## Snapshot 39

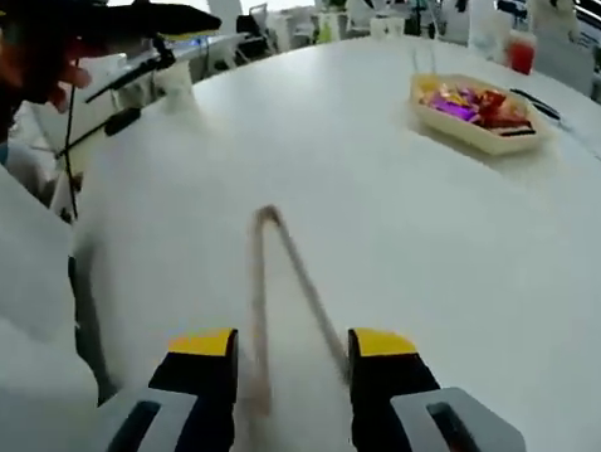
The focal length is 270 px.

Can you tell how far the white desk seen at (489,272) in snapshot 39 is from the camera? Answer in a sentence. The distance from the camera to the white desk seen at (489,272) in snapshot 39 is 5.7 inches.
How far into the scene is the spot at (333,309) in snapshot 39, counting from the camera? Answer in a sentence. The spot at (333,309) in snapshot 39 has a depth from the camera of 5.9 inches.
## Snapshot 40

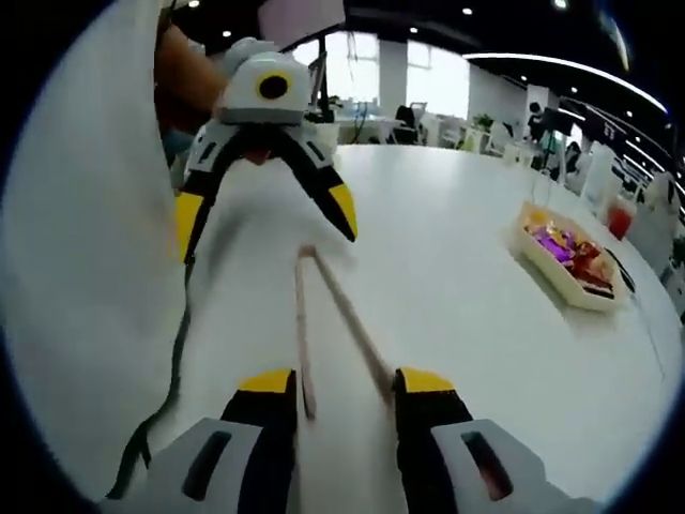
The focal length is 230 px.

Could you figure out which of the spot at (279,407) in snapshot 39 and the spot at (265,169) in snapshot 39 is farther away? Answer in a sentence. Between the spot at (279,407) in snapshot 39 and the spot at (265,169) in snapshot 39, the one lying at greater depth is the spot at (265,169) in snapshot 39.
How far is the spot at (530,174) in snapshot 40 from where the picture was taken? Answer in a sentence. The spot at (530,174) in snapshot 40 is at a depth of 23.8 inches.
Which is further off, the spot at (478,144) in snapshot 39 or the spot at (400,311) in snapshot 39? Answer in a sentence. Ranking the spot at (478,144) in snapshot 39 and the spot at (400,311) in snapshot 39 by depth, the farther comes out as the spot at (478,144) in snapshot 39.
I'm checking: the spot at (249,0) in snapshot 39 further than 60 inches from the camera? Yes
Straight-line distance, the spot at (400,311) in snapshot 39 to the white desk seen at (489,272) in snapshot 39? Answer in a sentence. The actual distance between the spot at (400,311) in snapshot 39 and the white desk seen at (489,272) in snapshot 39 is close to 2.8 inches.
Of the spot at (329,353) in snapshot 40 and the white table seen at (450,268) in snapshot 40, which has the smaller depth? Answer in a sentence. Of the spot at (329,353) in snapshot 40 and the white table seen at (450,268) in snapshot 40, the camera is closer to the spot at (329,353) in snapshot 40.
